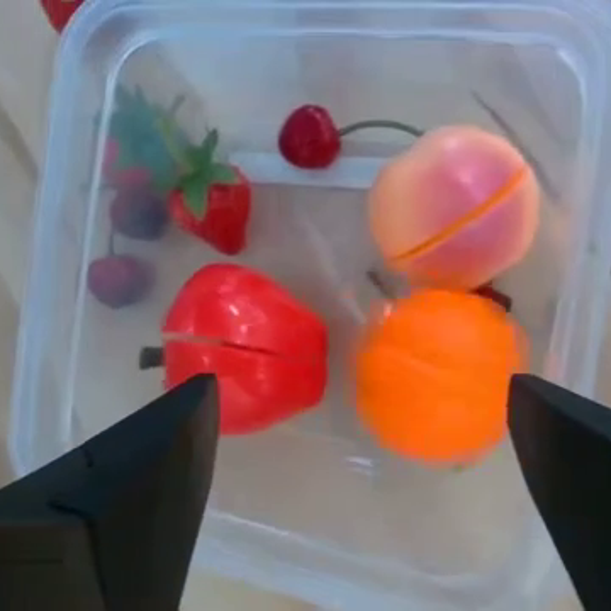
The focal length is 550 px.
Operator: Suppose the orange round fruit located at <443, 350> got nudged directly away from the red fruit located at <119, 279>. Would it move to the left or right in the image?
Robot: Right.
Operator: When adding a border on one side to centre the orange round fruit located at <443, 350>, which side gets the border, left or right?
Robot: Right.
